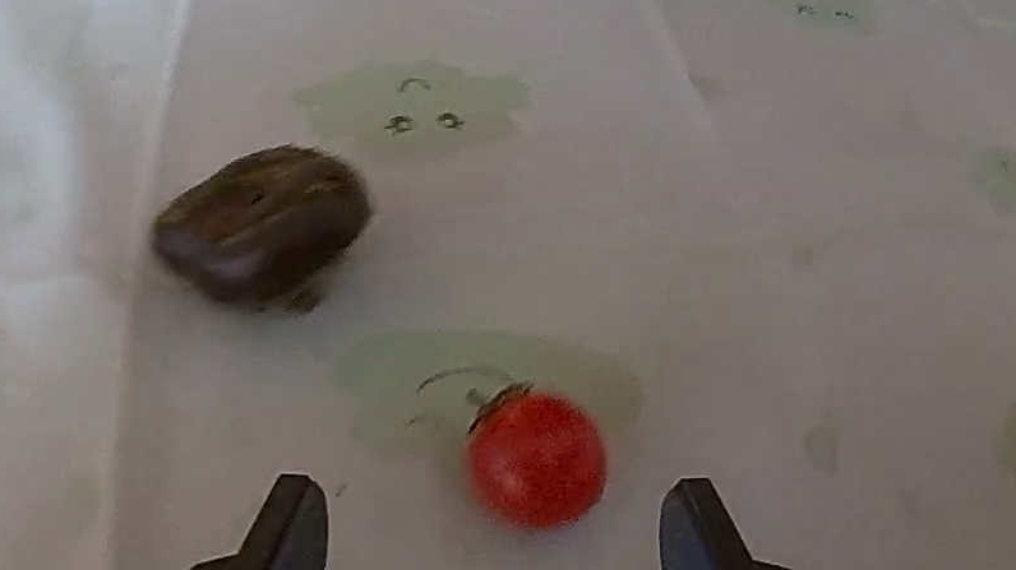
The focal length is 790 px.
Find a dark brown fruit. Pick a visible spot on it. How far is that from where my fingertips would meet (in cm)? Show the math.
Where the fingertips would meet: pixel (489, 490), depth ~ 13.1 cm
Dark brown fruit: pixel (258, 228), depth ~ 16.1 cm
Forward = object depth - fingertip depth = 16.1 - 13.1 = 3.0 cm
Right of the fingertips ~ -4.9 cm
Down from the fingertips ~ -4.7 cm
Distance = sqrt(forward**2 + right**2 + down**2) = sqrt(3.0**2 + (-4.9)**2 + (-4.7)**2) = 7.4 cm
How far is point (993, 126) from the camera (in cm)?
27.9
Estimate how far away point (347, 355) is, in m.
0.177
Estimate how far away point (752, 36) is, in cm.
27.7
